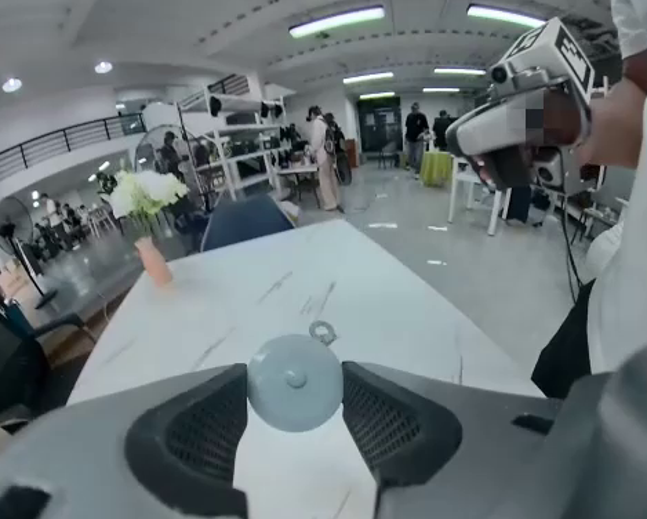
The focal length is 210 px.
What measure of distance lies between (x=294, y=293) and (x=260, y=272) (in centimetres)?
12.7

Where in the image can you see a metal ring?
[323,333]

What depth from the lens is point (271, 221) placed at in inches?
35.78

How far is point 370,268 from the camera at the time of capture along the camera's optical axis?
449mm

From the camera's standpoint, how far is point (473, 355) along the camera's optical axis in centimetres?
24.7

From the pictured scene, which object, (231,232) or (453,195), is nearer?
(231,232)

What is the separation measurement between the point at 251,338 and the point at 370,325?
0.625 feet

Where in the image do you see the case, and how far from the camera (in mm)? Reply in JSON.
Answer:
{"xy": [293, 383], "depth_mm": 89}

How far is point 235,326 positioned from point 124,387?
0.222 meters

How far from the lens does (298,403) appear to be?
85 mm

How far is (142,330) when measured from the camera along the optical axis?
32.4 cm

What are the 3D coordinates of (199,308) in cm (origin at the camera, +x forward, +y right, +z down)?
(38.1, -25.7, 10.4)

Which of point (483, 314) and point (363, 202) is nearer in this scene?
point (483, 314)

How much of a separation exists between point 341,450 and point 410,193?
4.021m

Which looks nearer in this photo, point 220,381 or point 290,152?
point 220,381

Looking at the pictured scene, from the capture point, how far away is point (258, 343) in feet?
0.993

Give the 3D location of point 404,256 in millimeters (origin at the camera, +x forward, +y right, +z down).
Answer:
(1961, 776, -34)

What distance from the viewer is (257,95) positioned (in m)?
3.460

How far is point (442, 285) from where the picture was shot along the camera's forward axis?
1.575 metres
